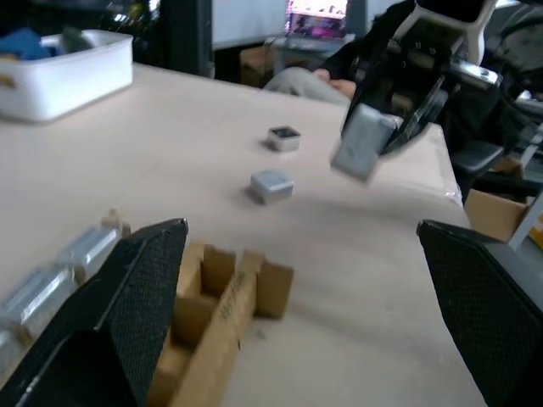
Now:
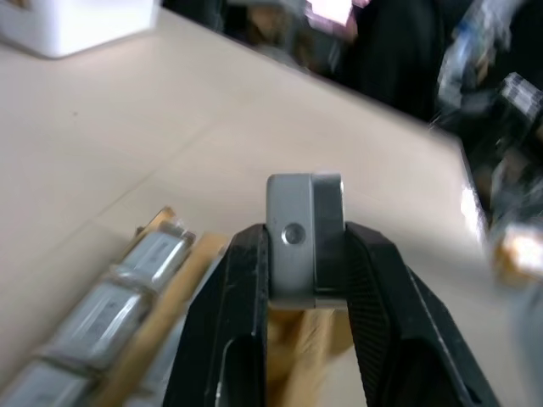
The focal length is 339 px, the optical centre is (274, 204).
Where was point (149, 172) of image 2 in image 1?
[117, 192]
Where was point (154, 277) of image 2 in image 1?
[85, 258]
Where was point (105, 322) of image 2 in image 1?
[35, 293]
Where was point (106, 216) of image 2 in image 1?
[73, 230]
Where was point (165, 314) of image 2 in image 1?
hidden
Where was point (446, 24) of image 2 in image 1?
hidden
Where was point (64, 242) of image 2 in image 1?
[34, 253]
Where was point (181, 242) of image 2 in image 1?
[116, 232]
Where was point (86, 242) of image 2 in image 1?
[53, 252]
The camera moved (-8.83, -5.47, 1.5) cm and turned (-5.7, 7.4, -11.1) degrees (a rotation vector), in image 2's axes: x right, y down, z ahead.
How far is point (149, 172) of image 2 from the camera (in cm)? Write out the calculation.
Same point in image 1: (117, 192)
Lens distortion: small
Corrected for the turn = (117, 192) rotated by (5.7, -7.4, 11.1) degrees = (67, 119)
Shift in x = 67 - 149 = -82 px
Pixels from centre = 67 - 274 = -207 px
Depth = (focal length · move right - pixels from centre · move ahead) / shift = (339 · (-8.83) - (-207) · 1.5) / (-82) = (-2993.37 - (-310.5)) / (-82) = -2682.87 / (-82) = 32.7 cm
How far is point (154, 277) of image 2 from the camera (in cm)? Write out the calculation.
Same point in image 1: (85, 258)
Lens distortion: small
Corrected for the turn = (85, 258) rotated by (5.7, -7.4, 11.1) degrees = (20, 182)
Shift in x = 20 - 154 = -134 px
Pixels from centre = 20 - 274 = -254 px
Depth = (focal length · move right - pixels from centre · move ahead) / shift = (339 · (-8.83) - (-254) · 1.5) / (-134) = (-2993.37 - (-381)) / (-134) = -2612.37 / (-134) = 19.5 cm
